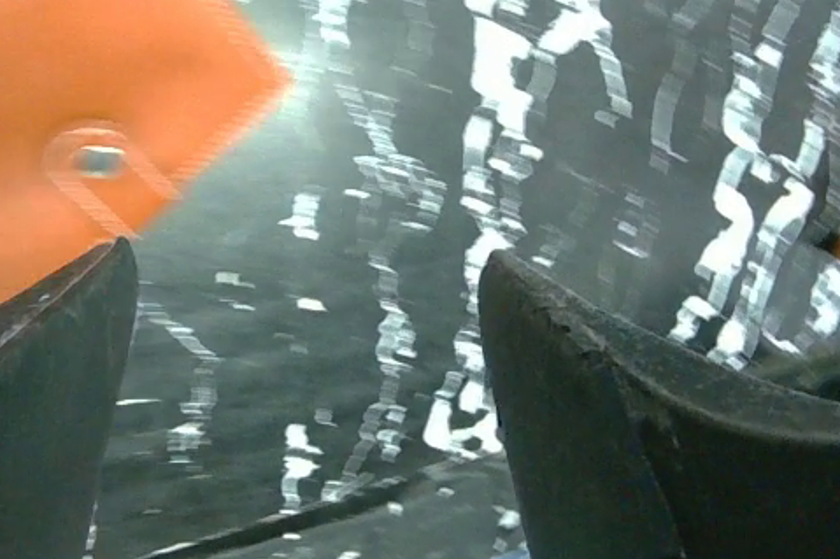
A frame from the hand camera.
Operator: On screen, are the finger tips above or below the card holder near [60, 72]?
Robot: below
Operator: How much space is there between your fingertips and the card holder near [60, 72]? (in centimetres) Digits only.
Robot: 8.0
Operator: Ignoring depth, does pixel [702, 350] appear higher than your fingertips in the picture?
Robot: no
